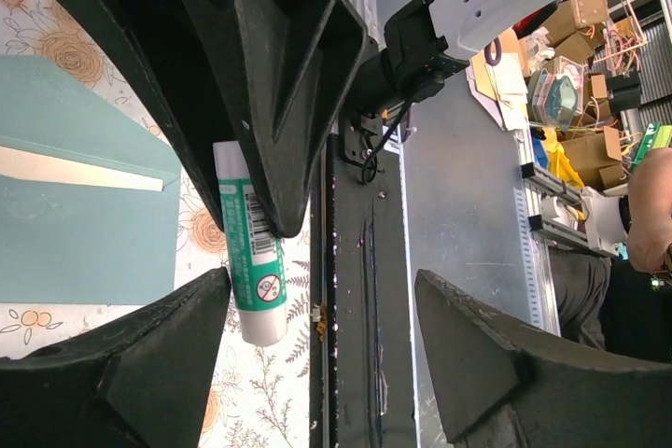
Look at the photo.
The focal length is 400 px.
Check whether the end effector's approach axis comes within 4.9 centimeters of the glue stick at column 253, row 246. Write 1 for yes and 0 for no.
1
